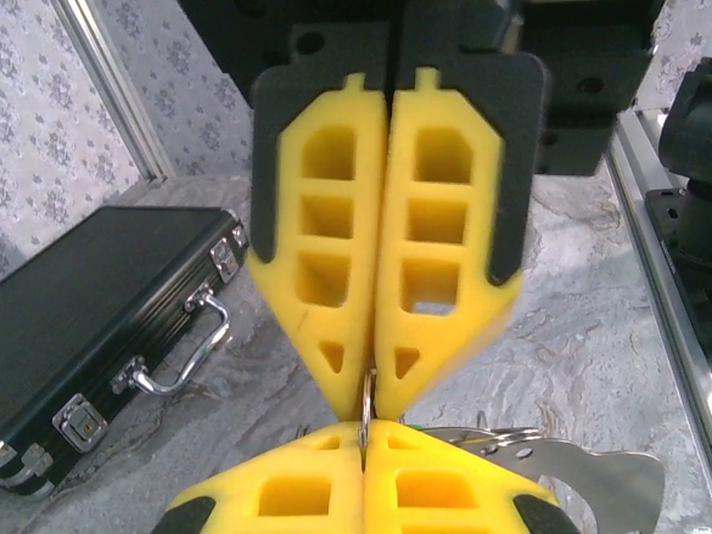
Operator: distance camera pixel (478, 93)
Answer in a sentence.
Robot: Seen from the camera, pixel (478, 93) lies at a depth of 8.3 centimetres.
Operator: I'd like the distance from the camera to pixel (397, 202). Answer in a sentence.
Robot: From the lens, pixel (397, 202) is about 8.7 centimetres away.
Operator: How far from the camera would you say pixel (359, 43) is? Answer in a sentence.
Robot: The camera depth at pixel (359, 43) is 9.4 centimetres.
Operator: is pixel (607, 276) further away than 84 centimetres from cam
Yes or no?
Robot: no
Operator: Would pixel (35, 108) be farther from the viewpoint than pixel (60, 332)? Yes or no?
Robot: yes
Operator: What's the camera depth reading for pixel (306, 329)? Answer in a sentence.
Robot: The range from the camera to pixel (306, 329) is 9.2 centimetres.
